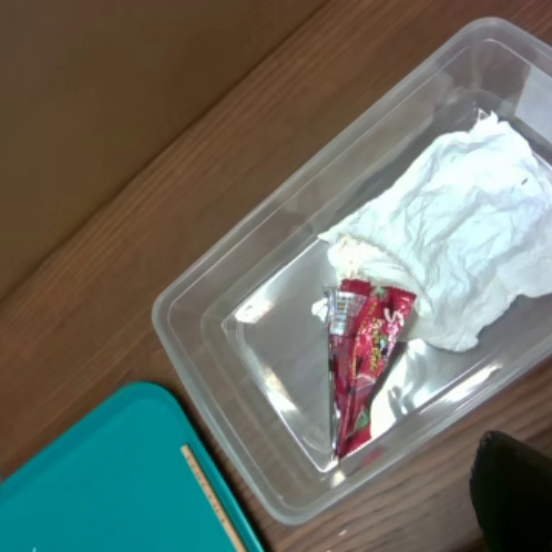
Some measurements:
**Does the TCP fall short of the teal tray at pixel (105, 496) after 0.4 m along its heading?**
No

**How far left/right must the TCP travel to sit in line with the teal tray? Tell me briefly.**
0.125 m left, more or less.

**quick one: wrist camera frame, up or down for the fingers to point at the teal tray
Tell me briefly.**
Should be down.

